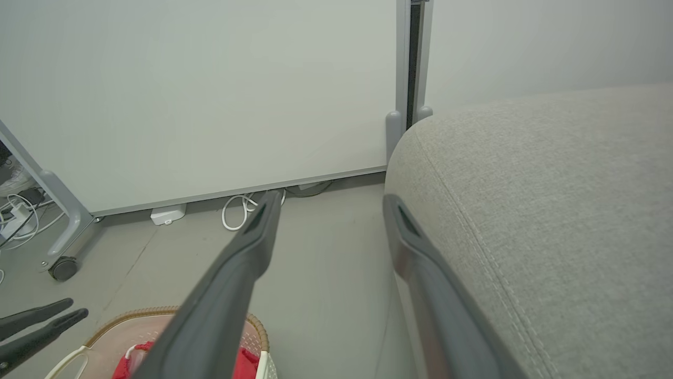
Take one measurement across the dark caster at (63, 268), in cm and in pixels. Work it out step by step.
Real size ~ 6.9 cm
Edges: (54, 278), (74, 258)
Apparent size = sqrt((74 - 54)**2 + (278 - 258)**2) = 28 px
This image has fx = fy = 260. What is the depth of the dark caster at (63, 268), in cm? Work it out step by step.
Depth = focal length * real size / apparent size = 260 * 6.9 / 28 = 64.1 cm
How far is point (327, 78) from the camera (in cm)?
58.9
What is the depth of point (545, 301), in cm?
15.3
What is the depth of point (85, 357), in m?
0.352
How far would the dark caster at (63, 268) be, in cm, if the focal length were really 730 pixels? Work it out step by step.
Depth = focal length * real size / apparent size = 730 * 6.9 / 28 = 179.9 cm
